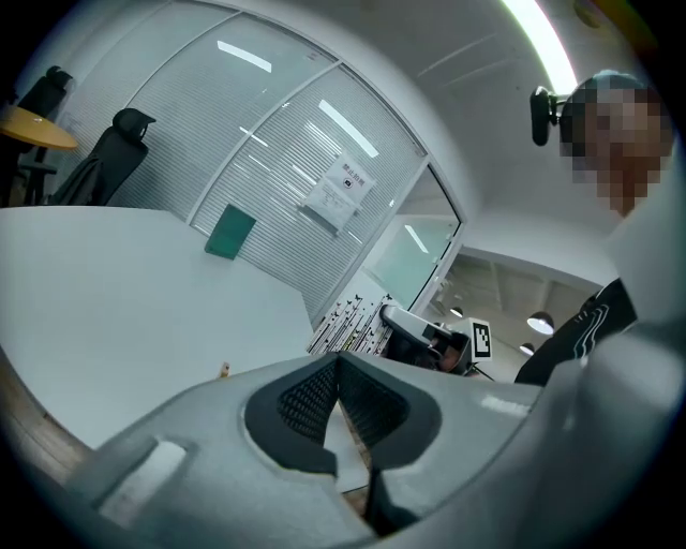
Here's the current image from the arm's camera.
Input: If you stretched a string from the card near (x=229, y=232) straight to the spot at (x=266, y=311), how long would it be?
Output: 44.4 cm
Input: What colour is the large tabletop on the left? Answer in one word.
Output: White
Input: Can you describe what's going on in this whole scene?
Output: A fisheye view looks past a pair of dark, textured gripper jaws toward a white table with a green rectangular object near its far edge. Behind it are glass partitions with a paper notice on them, and black chairs by a round yellowish table. On the right is a person with a blurred face, near another device carrying a black-and-white square marker.
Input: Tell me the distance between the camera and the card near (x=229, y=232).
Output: 69.0 cm
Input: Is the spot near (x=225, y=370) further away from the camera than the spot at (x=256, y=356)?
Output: no
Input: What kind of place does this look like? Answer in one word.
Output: Office
